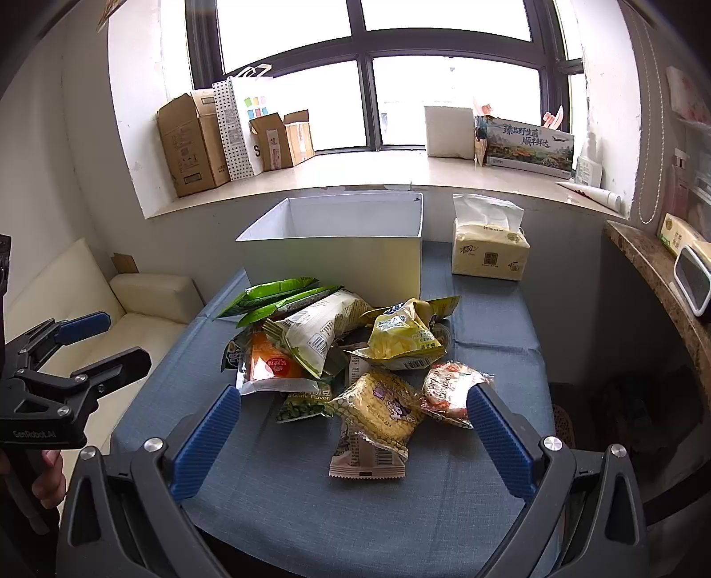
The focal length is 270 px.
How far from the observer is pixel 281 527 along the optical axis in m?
0.192

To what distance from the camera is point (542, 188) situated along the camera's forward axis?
1.585ft

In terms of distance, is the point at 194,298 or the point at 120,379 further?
the point at 194,298

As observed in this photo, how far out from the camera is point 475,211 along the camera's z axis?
425 mm

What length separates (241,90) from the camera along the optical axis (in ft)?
2.184

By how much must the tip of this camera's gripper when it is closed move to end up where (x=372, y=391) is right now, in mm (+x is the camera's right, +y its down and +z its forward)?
(20, 42, 121)

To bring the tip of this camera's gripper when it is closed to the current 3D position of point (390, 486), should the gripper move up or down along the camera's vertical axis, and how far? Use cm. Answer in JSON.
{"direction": "down", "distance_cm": 13.3}

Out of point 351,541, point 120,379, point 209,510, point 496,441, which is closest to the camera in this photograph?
point 496,441

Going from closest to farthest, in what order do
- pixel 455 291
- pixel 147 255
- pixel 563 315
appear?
pixel 455 291
pixel 563 315
pixel 147 255

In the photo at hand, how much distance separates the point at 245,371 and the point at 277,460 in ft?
0.336

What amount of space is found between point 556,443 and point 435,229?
548 millimetres

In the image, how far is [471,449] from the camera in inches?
9.18

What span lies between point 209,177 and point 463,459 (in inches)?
40.92

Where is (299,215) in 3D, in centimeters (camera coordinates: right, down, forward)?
(-11.1, -20.4, 57.0)

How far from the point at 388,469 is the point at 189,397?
280mm

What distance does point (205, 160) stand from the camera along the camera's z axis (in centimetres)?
75.7

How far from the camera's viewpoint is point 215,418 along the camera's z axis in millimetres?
87

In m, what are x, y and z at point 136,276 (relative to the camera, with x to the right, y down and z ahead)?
(-0.964, -0.144, 0.954)

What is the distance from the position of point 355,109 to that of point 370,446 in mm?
1123

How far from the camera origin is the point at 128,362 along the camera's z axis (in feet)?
0.378

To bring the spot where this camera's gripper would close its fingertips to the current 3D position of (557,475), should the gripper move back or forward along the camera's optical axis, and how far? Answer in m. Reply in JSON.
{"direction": "back", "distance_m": 0.080}

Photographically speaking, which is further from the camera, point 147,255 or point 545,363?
point 147,255

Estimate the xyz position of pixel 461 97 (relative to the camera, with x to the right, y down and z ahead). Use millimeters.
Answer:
(418, -794, 740)

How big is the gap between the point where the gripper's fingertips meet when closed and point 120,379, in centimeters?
12.7

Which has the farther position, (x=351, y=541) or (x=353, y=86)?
(x=353, y=86)

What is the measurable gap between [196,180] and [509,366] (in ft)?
3.527

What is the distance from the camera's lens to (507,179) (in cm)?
53.4
